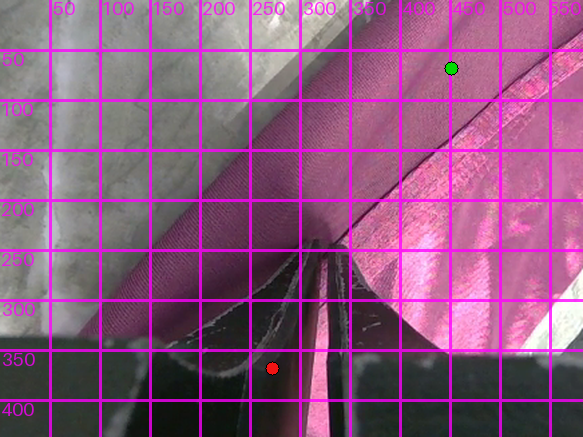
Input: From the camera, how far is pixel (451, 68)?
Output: 147 millimeters
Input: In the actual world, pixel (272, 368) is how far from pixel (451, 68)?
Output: 113 millimeters
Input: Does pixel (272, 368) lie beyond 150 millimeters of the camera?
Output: nope
